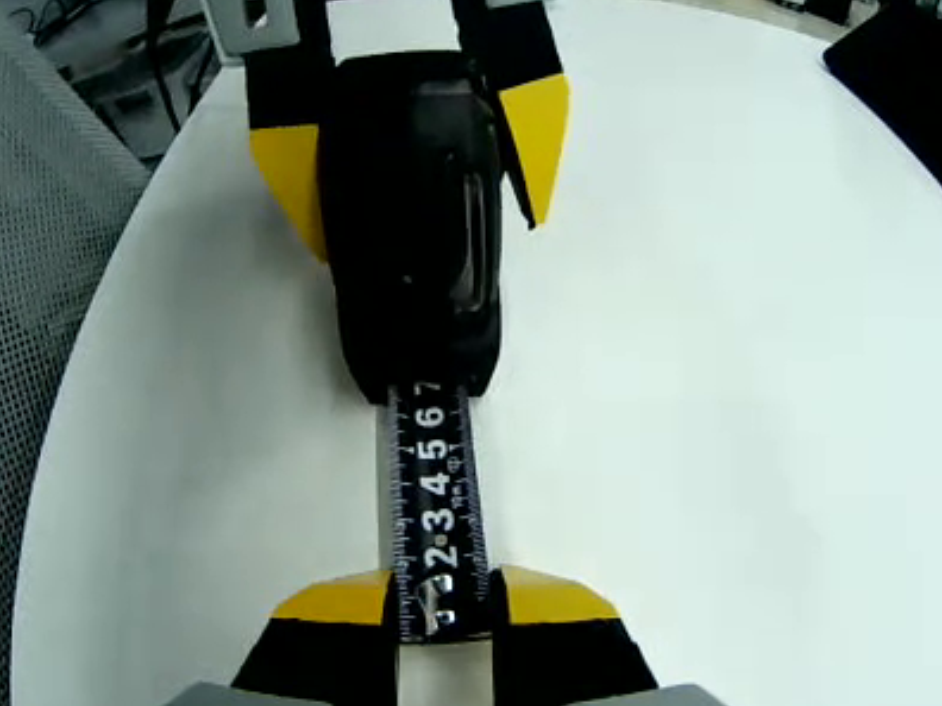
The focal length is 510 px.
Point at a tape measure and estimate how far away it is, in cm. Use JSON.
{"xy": [441, 562], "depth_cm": 11.5}
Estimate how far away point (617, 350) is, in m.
0.164
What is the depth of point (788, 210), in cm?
20.7
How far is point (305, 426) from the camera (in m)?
0.153
